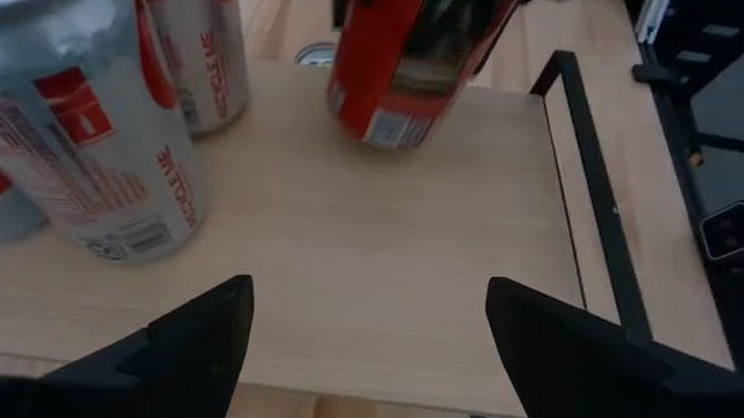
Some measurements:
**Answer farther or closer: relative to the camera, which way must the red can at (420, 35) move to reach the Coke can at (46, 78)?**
Closer

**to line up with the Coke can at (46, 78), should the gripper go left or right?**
Left

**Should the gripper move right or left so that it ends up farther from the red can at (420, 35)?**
Left

